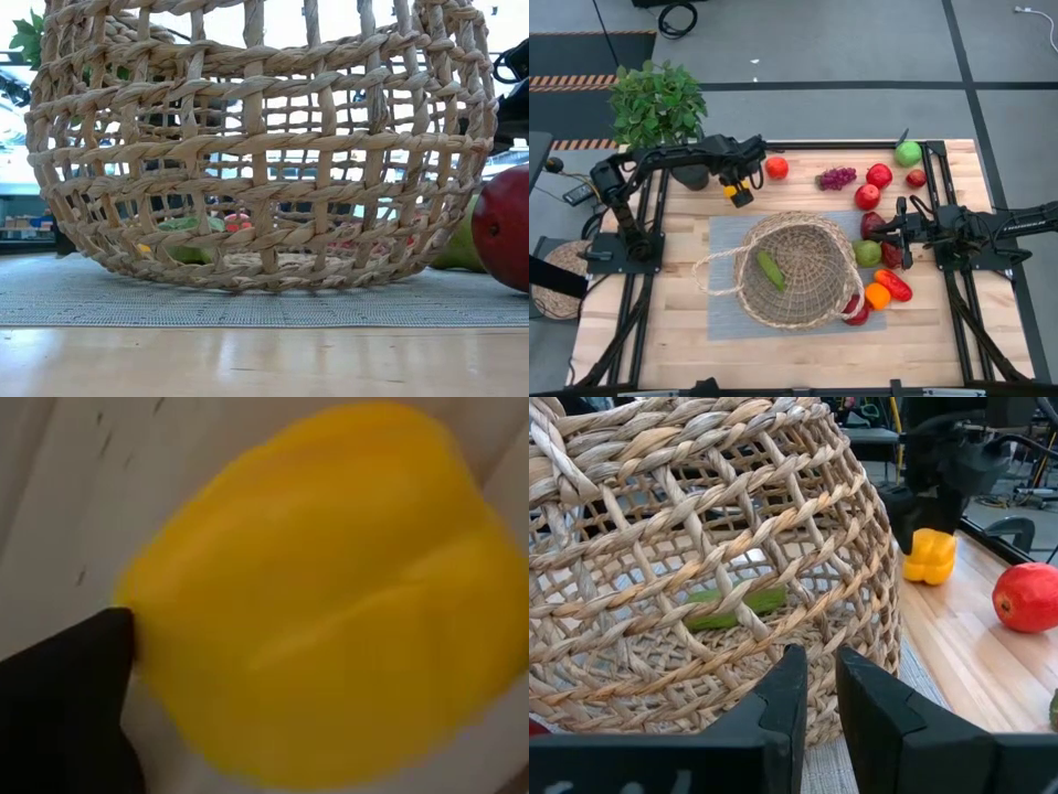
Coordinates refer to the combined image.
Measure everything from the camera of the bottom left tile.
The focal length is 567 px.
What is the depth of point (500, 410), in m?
0.14
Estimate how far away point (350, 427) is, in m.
0.11
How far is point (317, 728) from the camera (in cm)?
10.1
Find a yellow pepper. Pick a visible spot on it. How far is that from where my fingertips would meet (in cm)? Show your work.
Where the fingertips would meet: pixel (345, 641), depth ≈ 11.0 cm
Yellow pepper: pixel (324, 588), depth ≈ 9.6 cm
Forward = object depth - fingertip depth = 9.6 - 11.0 = -1.4 cm
Right of the fingertips ≈ -0.5 cm
Down from the fingertips ≈ -1.1 cm
Total distance = √(forward² + right² + down²) = √((-1.4)² + (-0.5)² + (-1.1)²) = 1.8 cm
